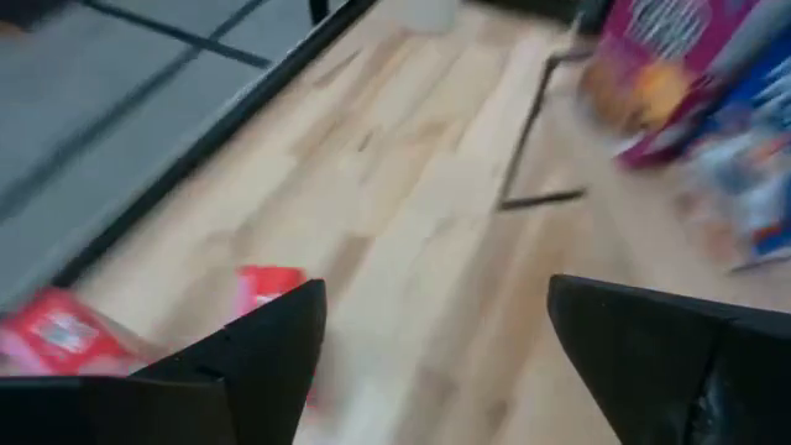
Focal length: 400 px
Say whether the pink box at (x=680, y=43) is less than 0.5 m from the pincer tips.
Yes.

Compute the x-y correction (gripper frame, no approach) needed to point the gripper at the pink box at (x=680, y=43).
Right: 0.135 m and up: 0.074 m.

